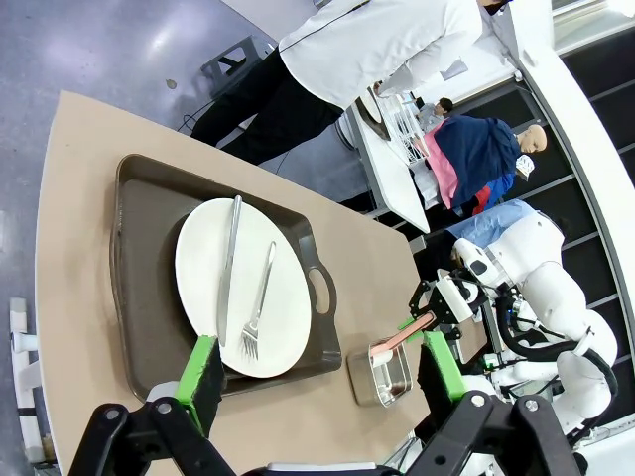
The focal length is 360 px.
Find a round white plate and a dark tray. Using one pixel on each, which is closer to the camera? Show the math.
Round white plate: pixel (209, 269), depth ~ 44.4 cm
Dark tray: pixel (140, 288), depth ~ 36.2 cm
Comparison: 36.2 < 44.4
Closer to the camera: dark tray
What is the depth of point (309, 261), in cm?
65.6
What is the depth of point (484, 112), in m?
4.36
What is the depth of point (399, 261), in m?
1.12
